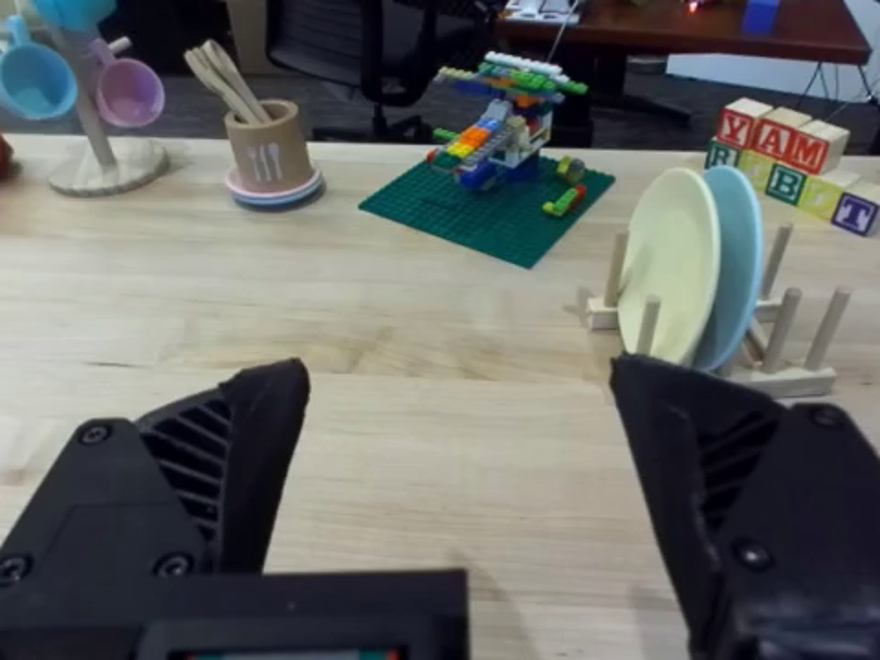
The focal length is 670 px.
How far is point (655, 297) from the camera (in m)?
0.345
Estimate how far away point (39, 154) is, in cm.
63.1
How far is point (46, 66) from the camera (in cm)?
51.7
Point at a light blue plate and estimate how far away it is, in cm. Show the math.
Location: (737, 208)
Endpoints: (724, 361), (736, 169)
Size in the image = √((736 - 724)² + (361 - 169)²) = 192 px
True size ≈ 9.9 cm
Depth = focal length × true size / size in the image = 670 × 9.9 / 192 = 34.5 cm
